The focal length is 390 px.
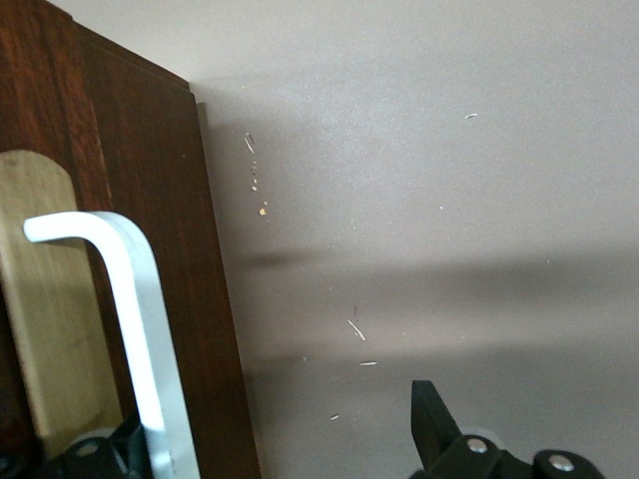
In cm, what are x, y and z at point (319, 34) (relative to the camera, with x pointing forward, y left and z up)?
(23.5, 0.2, 12.8)

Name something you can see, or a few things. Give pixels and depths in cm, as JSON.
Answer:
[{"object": "handle", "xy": [129, 319], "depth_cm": 11.3}]

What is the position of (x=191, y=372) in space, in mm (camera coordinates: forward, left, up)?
(209, 71, -70)

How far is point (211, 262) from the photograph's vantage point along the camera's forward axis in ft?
0.817

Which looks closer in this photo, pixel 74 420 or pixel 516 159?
pixel 74 420

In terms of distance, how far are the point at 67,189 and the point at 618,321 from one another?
0.919 ft

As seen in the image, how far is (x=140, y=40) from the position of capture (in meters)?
0.262

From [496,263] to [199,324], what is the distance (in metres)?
0.179

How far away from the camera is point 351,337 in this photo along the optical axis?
0.256m

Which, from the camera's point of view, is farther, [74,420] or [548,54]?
[548,54]

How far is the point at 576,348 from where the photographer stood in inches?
8.88

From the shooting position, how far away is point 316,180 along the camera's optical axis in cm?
24.7

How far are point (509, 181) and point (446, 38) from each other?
89 millimetres

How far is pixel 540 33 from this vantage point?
0.209m

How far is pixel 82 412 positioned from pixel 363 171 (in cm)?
18.4

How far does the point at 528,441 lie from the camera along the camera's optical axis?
0.238 metres

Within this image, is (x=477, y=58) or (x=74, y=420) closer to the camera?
(x=74, y=420)

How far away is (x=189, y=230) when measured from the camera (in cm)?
22.7
